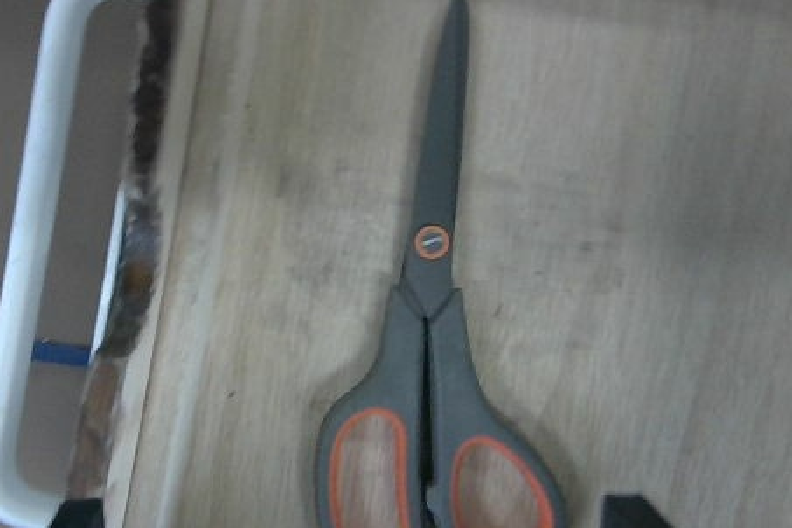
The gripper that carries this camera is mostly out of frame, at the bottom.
What's the distance from my viewpoint to the handle located at (x=21, y=506) in cm? A rough figure will do.
=> about 24 centimetres
How far apart sideways are the gripper tips and the handle located at (x=21, y=506), and in what direction in cm? A rough figure will do.
=> 9 centimetres to the left
